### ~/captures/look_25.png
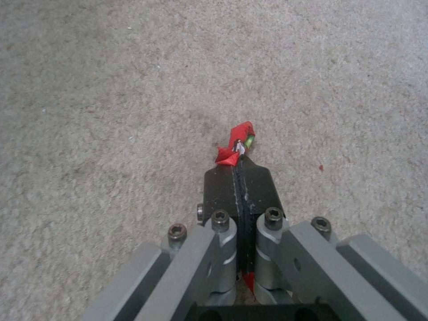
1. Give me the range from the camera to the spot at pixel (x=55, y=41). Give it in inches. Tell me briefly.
Around 6.0 in.
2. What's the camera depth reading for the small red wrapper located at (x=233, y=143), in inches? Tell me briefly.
Maybe 5.2 in.
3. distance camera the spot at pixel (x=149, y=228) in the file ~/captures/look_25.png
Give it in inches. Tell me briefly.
Close to 4.3 in.
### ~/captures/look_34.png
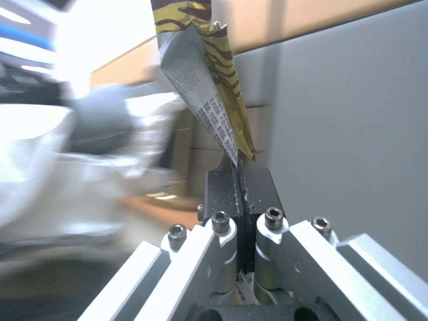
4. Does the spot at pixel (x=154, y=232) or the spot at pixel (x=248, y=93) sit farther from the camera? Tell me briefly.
The spot at pixel (x=248, y=93).
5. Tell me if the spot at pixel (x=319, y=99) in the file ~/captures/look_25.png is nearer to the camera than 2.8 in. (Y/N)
N
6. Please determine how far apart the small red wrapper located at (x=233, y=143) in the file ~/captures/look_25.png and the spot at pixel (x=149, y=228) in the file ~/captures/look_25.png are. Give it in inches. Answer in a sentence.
I'd say 2.3 in.
